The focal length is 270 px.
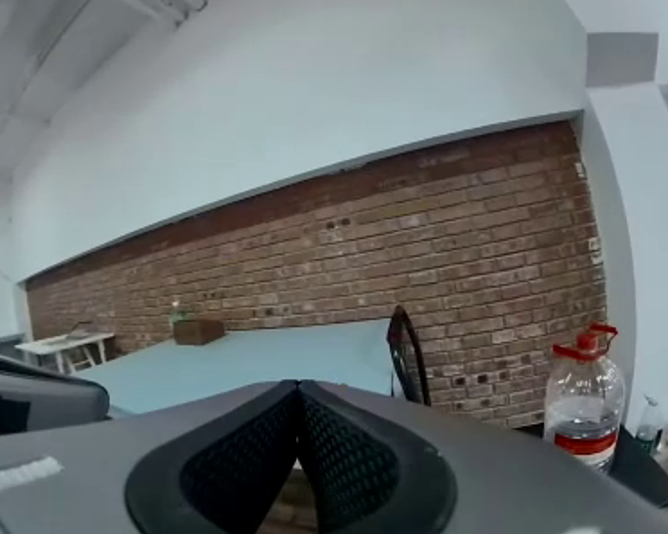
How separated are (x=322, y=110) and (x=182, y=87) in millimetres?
647

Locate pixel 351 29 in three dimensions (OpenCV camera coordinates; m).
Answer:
(0.075, -0.758, 0.700)

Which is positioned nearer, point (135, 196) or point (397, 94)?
point (397, 94)

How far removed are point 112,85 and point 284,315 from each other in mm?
1517

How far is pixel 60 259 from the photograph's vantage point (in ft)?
3.862

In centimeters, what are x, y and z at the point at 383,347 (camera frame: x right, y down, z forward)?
(11.1, 18.0, 59.7)

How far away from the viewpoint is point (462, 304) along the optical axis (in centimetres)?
79.0

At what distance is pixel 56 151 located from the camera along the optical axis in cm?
116.5

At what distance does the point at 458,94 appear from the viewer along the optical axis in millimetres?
651

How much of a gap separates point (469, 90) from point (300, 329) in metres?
0.877

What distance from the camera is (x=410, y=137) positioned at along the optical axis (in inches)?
27.39

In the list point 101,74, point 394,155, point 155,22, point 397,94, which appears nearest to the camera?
point 397,94

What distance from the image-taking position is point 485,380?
78.2cm

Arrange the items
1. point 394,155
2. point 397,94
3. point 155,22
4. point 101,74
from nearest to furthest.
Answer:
point 397,94 < point 394,155 < point 155,22 < point 101,74

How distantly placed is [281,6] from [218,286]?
1.112 meters

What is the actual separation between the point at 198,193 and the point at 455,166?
2.815 ft

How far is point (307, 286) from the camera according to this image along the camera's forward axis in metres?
0.908

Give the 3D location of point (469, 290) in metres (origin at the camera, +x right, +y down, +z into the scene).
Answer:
(0.406, 0.072, 0.782)

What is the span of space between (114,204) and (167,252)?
0.373 m

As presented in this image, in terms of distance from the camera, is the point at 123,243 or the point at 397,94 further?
the point at 123,243

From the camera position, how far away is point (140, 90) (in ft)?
3.059

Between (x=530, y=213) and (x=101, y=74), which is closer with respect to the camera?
(x=530, y=213)

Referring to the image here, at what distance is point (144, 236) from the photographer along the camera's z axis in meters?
1.089
